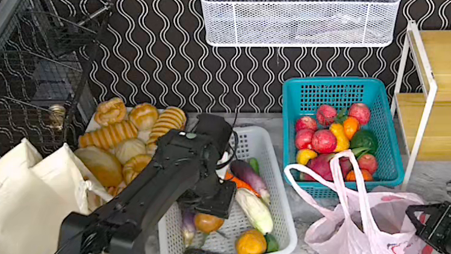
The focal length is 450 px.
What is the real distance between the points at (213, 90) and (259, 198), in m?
0.369
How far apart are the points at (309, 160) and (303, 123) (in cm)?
14.1
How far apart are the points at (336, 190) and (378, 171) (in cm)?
33.6
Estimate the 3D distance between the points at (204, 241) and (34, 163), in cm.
36.7
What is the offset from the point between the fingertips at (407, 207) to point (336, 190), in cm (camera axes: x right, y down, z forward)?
-11.1, -2.6, 4.6
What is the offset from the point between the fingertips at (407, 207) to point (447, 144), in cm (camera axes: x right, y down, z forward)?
13.5, -11.2, 19.0
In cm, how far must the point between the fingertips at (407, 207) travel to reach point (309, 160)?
35.1
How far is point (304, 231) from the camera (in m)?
0.886
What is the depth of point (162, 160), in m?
0.629
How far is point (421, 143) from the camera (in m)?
0.895
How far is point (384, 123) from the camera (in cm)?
109.7
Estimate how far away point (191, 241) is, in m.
0.973
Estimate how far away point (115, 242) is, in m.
0.492
